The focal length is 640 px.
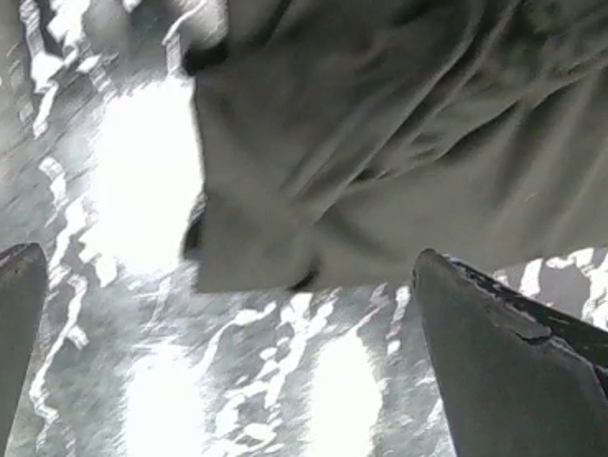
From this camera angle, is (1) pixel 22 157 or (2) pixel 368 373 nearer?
(1) pixel 22 157

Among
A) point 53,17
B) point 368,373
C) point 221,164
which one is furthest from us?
point 368,373

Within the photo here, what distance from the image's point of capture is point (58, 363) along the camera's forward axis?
0.270m

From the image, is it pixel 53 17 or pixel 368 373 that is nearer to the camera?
pixel 53 17

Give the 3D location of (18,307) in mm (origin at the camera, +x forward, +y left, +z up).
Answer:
(126, 57, -16)

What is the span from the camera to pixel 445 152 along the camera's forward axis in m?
0.257

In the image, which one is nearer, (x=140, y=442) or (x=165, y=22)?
(x=165, y=22)

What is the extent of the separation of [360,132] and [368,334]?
0.444ft

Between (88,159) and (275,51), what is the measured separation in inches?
3.17

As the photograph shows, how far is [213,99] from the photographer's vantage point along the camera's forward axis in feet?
0.760

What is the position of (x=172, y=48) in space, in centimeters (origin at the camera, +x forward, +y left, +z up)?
(22.7, 4.8, 6.6)

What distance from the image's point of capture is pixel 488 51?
234 mm

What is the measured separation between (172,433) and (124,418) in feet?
0.087

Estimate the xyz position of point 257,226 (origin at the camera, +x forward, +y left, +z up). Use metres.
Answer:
(0.250, 0.018, 0.001)

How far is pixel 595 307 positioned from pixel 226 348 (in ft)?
0.709

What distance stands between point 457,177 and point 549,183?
0.055 metres

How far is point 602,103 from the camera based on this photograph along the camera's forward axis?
287 millimetres

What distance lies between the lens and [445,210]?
26.8 cm

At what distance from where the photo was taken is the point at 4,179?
0.740ft

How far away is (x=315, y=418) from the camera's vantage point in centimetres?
34.1

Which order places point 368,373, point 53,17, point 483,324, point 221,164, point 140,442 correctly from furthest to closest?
point 368,373 → point 140,442 → point 221,164 → point 53,17 → point 483,324

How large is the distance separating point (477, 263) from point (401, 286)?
43 mm

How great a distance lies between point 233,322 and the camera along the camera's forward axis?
0.294 m
